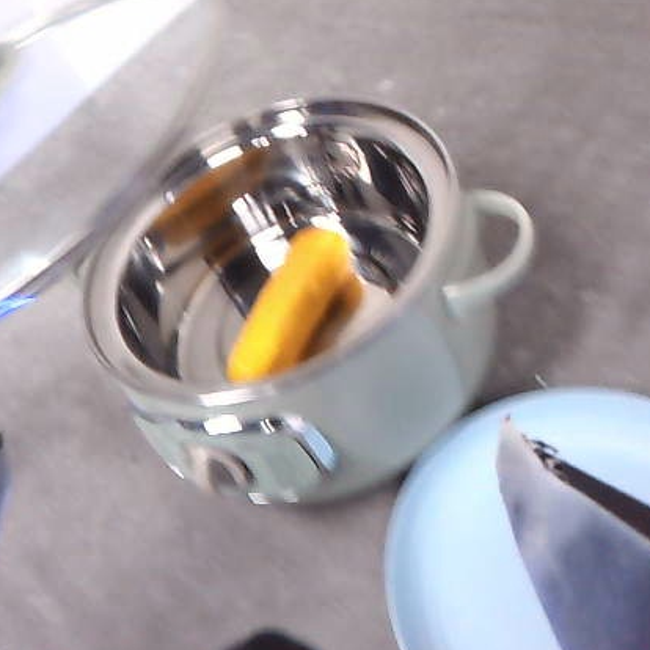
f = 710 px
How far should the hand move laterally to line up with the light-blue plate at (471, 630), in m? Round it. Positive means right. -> 0.11
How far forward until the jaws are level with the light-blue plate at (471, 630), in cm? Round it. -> 17
